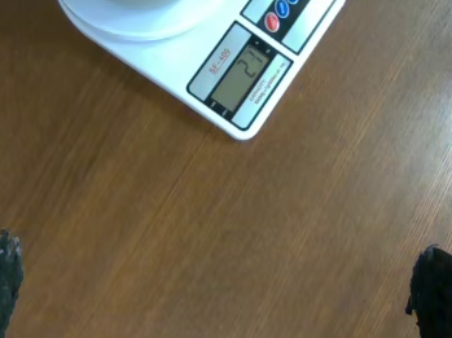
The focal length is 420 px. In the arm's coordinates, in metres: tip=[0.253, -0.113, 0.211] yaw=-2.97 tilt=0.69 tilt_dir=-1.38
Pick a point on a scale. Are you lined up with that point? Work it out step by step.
Scale: pixel (220, 45)
Going straight down, the gripper lands at: (226, 233)
Offset right in the picture ≈ -0.005 m
Offset up in the picture ≈ 0.138 m
Picture right, in the arm's axes = (cos(yaw), sin(yaw)) = (cos(-2.97), sin(-2.97)) = (-0.985, -0.171)
Picture up, in the arm's axes = (-sin(yaw), cos(yaw)) = (0.171, -0.985)
Move = offset right × picture right + offset up × picture up = -0.005 × (-0.985, -0.171) + 0.138 × (0.171, -0.985) = (0.029, -0.135) m
Target = tip + move = (0.253, -0.113) + (0.029, -0.135) = (0.282, -0.248) m
Distance to move = √(0.029² + (-0.135)²) = 0.138 m
Lined up (within 0.02 m)? 0.138 ≥ 0.02, so no
